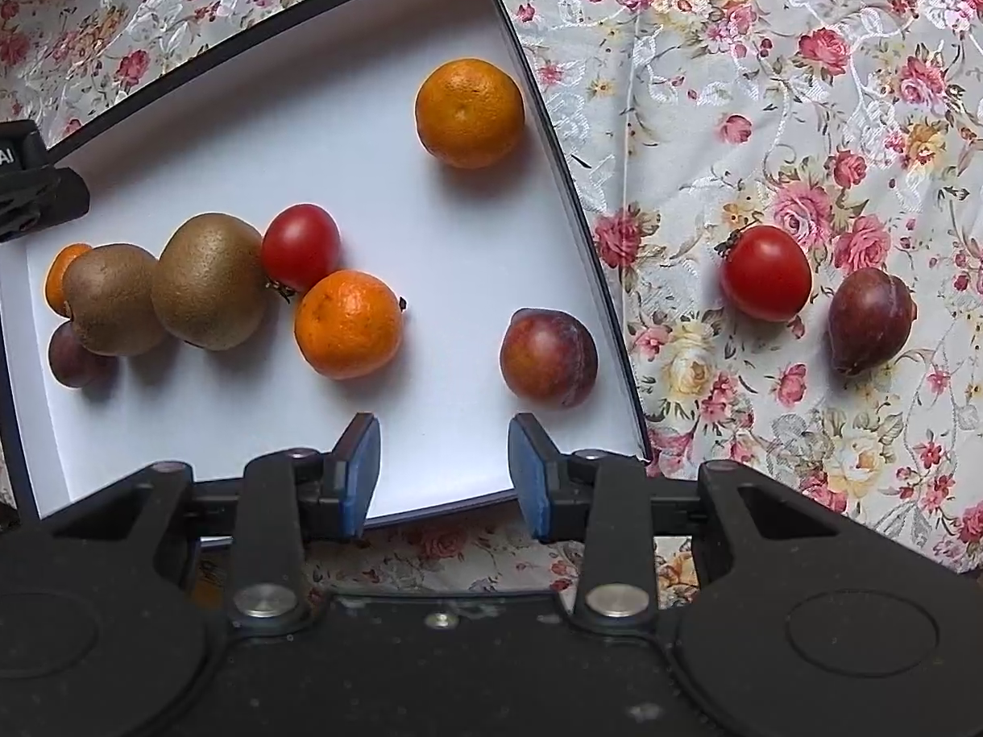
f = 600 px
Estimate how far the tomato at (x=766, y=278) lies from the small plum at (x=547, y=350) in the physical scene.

3 inches

